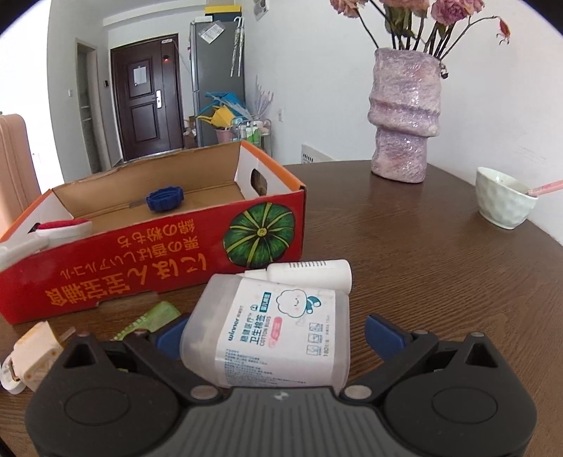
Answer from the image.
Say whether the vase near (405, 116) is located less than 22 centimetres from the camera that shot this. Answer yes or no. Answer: No
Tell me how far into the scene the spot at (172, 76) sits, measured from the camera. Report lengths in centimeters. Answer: About 328.5 centimetres
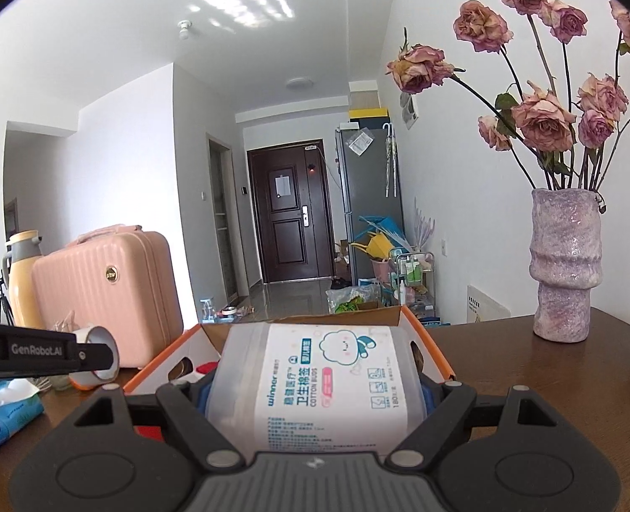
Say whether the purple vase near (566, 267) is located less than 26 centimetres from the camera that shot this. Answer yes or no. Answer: No
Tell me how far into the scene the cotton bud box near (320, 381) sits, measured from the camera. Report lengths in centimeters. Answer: About 10.1 centimetres
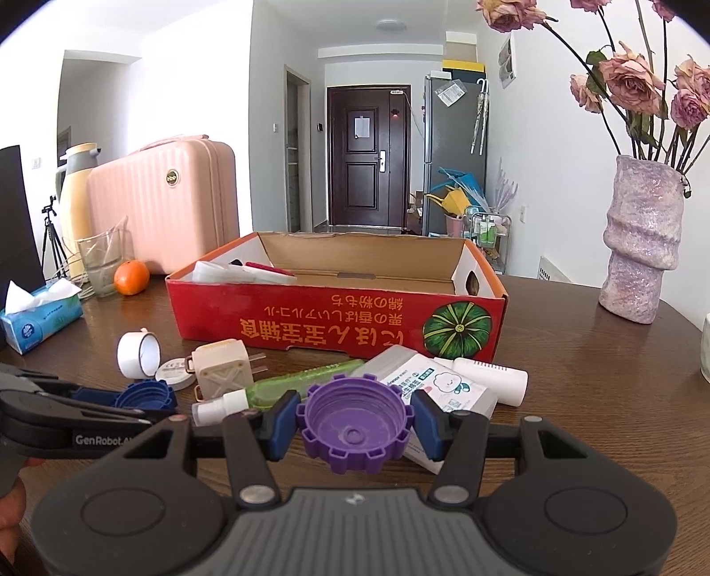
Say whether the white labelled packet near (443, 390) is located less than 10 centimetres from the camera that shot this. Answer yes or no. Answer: No
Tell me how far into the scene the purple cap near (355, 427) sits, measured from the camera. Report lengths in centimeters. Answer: About 13.5 centimetres
